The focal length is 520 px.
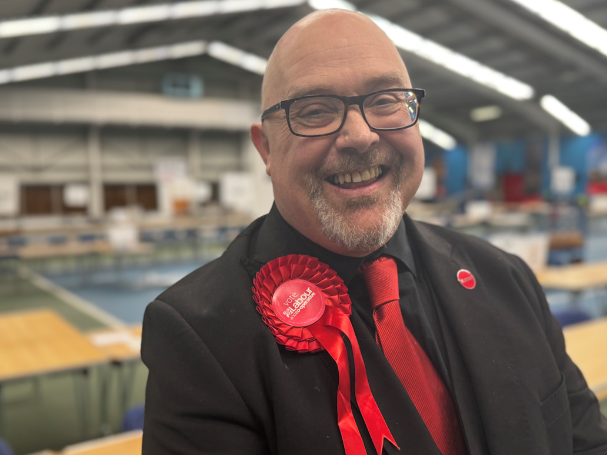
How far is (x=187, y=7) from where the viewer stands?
13413 millimetres

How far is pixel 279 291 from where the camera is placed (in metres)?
0.92

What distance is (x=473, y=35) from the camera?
49.9 feet

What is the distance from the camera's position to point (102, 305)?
26.6 feet

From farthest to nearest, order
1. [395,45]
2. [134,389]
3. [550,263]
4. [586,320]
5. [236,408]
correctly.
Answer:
[550,263] → [134,389] → [586,320] → [395,45] → [236,408]

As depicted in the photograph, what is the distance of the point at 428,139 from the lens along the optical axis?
28463 millimetres

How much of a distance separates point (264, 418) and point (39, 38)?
1531 centimetres

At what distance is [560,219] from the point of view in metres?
13.8

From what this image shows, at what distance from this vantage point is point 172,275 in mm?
10894

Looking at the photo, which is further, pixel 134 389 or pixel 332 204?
pixel 134 389

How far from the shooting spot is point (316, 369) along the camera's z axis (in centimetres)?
89

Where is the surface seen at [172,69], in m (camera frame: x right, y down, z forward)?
(-5.30, -6.40, 21.19)

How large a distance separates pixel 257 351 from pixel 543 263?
5.15 metres

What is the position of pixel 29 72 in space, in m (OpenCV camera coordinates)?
(-9.19, -5.19, 17.65)

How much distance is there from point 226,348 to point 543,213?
56.7 ft

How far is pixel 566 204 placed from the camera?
17.1 metres

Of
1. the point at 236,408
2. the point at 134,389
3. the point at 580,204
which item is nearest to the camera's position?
the point at 236,408

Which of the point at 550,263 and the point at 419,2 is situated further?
the point at 419,2

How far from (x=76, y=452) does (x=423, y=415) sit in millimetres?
1480

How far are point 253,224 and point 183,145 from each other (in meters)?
21.6

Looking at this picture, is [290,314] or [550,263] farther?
[550,263]

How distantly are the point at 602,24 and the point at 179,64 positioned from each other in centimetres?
1508

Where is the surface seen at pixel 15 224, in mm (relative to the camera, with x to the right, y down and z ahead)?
(-8028, -74, 14704)
